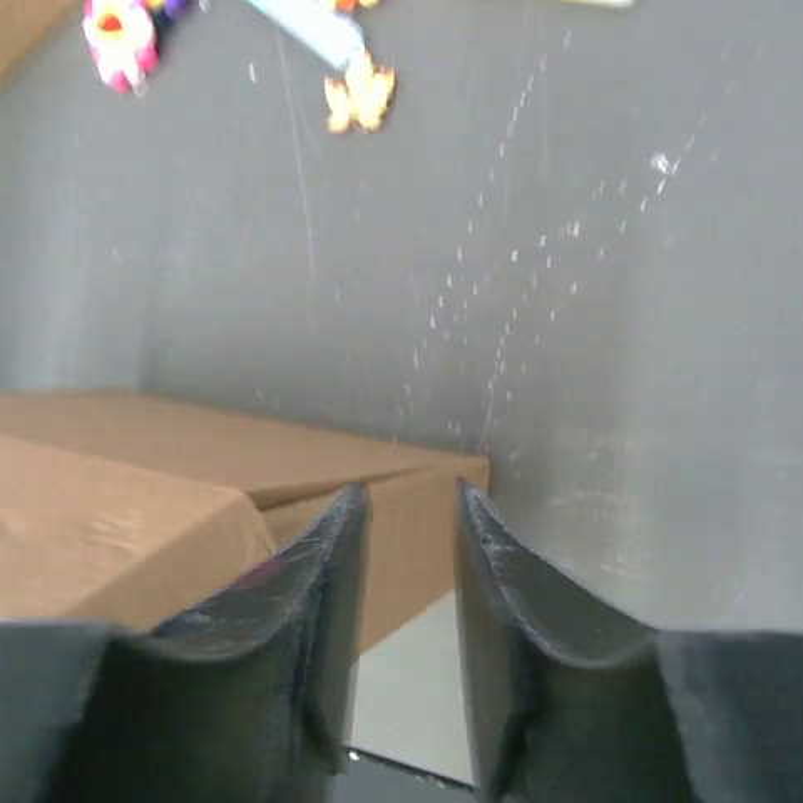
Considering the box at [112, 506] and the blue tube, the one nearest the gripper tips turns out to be the box.
